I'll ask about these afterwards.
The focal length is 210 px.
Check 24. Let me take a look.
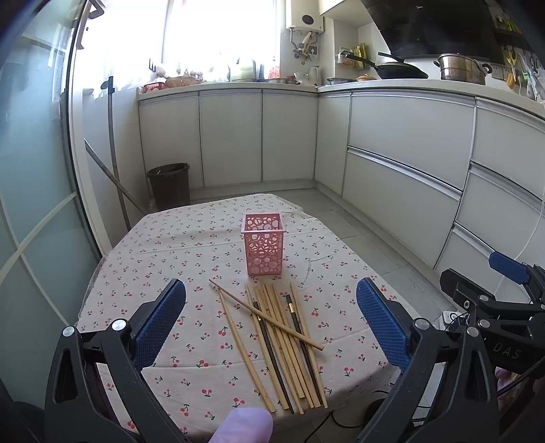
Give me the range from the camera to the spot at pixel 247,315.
0.324 meters.

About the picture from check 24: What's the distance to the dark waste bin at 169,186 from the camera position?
1.027 meters.

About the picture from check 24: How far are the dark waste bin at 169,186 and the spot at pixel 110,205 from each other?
0.377 meters.

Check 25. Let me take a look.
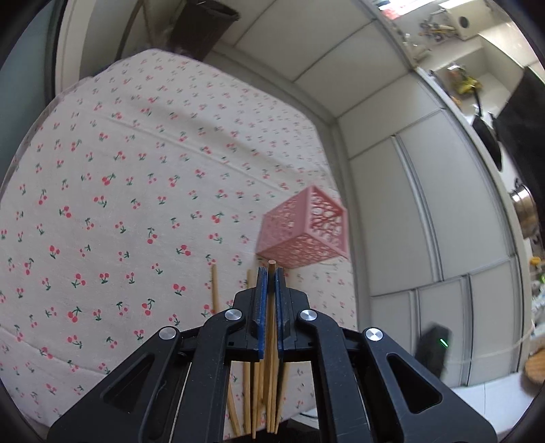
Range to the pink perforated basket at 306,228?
0.220 meters.

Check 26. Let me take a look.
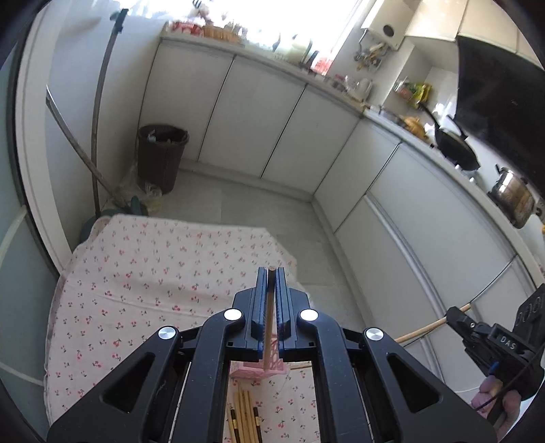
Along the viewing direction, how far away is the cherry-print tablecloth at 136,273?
0.380 meters.

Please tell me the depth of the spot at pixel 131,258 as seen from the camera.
0.398 meters.

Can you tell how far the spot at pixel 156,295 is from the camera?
0.374 meters.

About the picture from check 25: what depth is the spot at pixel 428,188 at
0.690 meters.

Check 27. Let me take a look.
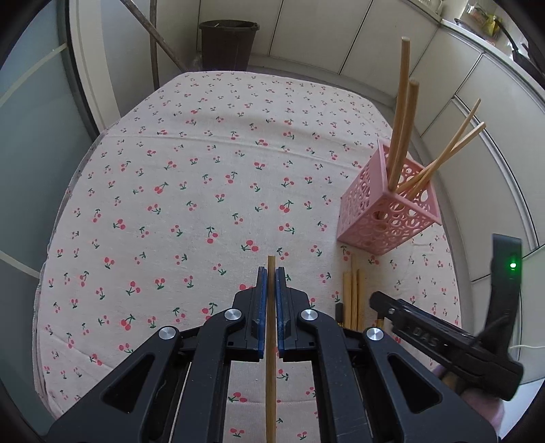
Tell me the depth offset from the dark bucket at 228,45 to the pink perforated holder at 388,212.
-0.433 meters.

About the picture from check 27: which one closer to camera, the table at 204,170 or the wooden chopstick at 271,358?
The wooden chopstick.

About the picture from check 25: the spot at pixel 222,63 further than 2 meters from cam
No.

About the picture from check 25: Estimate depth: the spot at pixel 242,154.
0.335 meters.

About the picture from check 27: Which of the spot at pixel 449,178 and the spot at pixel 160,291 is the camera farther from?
The spot at pixel 449,178.

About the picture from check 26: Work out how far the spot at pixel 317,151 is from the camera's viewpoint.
1.239 meters.

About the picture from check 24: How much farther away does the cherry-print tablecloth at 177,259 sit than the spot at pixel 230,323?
0.141 meters.

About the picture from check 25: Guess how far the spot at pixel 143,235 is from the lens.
0.203 meters.

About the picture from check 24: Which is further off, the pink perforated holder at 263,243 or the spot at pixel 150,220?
The spot at pixel 150,220.

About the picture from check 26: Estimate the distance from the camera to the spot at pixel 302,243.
1.165 meters.

